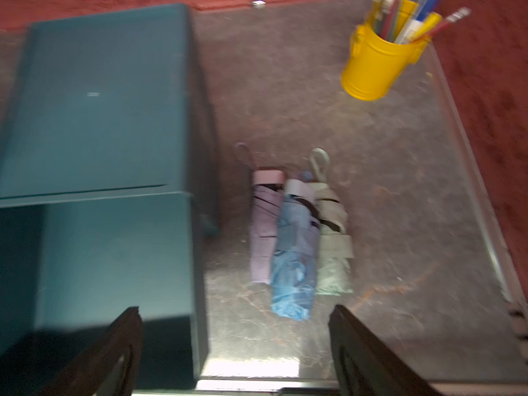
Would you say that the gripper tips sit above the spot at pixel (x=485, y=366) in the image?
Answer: Yes.
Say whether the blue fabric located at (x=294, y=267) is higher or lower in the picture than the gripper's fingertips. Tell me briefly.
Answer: The blue fabric located at (x=294, y=267) is higher in the picture.
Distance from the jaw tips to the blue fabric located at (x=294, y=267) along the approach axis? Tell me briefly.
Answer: The blue fabric: 14.7 centimeters.
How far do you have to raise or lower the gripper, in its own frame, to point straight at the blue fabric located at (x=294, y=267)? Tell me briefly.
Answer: Go 11.1 centimeters down.
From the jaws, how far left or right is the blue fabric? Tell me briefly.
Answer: Looks like 7.5 centimeters to the right.
